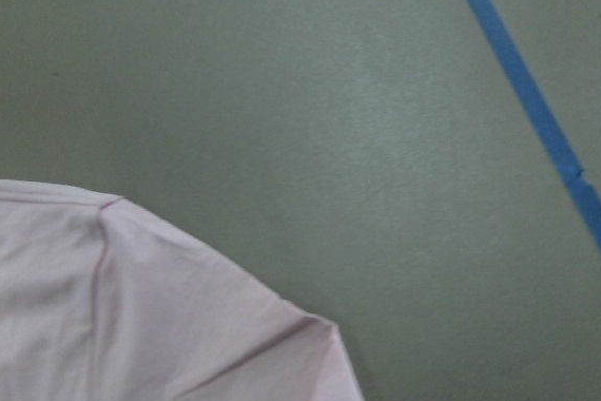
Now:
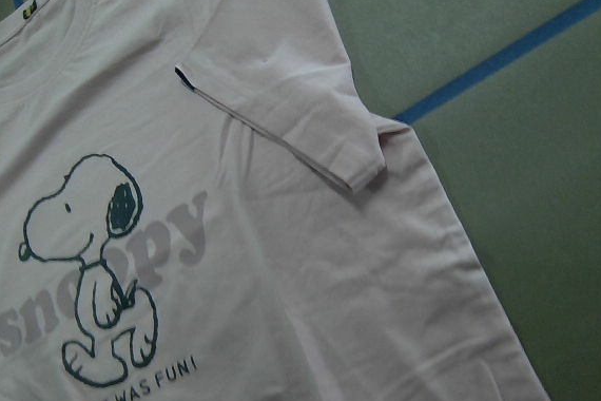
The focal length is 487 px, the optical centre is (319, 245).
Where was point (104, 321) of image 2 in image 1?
out of view
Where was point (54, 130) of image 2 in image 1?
out of view
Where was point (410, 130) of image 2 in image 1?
out of view
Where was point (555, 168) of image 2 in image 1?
out of view
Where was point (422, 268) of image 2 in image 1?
out of view
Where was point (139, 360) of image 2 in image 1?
out of view
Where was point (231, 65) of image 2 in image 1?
out of view
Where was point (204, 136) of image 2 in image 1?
out of view
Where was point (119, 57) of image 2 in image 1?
out of view
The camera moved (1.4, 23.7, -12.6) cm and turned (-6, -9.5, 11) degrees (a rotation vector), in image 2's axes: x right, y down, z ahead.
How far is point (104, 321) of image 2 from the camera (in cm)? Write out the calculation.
Match in image 1: out of view, so can't triangulate
Depth by eye ≈ 34.7 cm
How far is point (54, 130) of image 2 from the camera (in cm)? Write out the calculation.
Match in image 1: out of view, so can't triangulate
Depth by eye ≈ 39.2 cm
